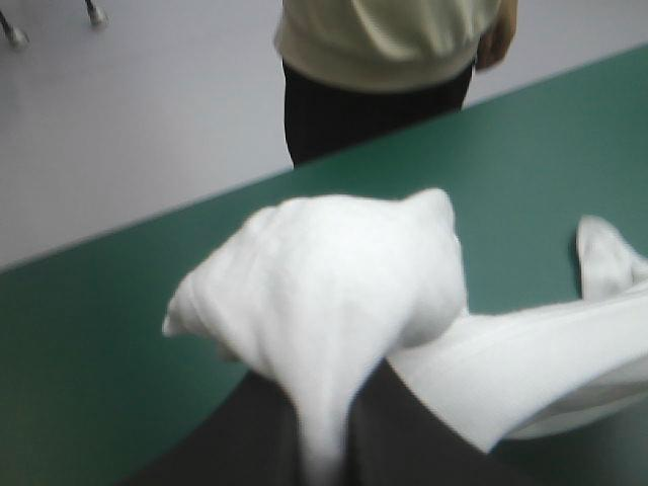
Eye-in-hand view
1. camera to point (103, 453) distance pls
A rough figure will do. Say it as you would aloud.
thirty-seven centimetres
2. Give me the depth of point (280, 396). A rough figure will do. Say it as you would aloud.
eight centimetres
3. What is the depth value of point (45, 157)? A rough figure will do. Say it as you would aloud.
one hundred eighty-six centimetres
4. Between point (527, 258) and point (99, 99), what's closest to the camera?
point (527, 258)
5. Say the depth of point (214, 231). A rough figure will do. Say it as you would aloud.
forty-five centimetres
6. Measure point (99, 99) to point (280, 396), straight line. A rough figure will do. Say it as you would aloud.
two hundred twenty-one centimetres
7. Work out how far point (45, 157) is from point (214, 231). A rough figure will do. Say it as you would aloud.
one hundred seventy centimetres
